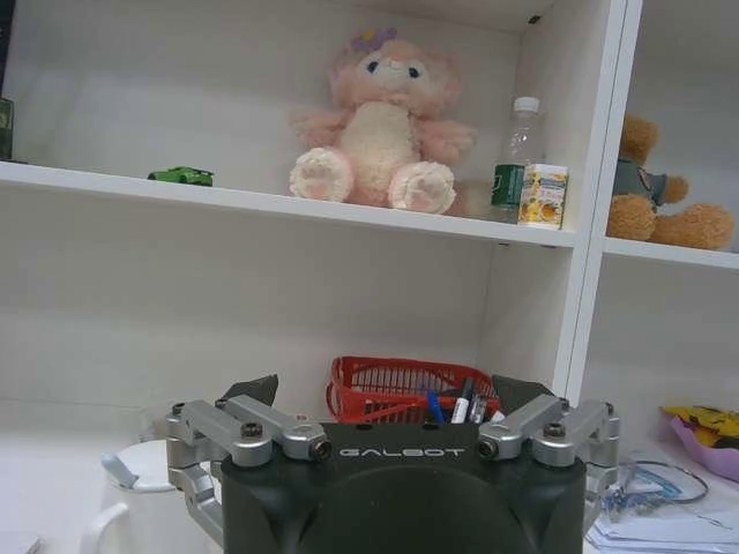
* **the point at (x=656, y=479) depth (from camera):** 61.0 centimeters
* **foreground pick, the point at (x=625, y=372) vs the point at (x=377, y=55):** The point at (x=377, y=55)
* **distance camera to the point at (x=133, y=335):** 71.2 centimeters
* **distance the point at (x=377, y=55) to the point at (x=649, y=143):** 41.8 centimeters
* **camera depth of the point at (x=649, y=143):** 65.9 centimeters
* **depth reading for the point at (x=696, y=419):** 76.5 centimeters
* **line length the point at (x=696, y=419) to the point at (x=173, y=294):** 89.6 centimeters
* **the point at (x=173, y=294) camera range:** 71.3 centimeters
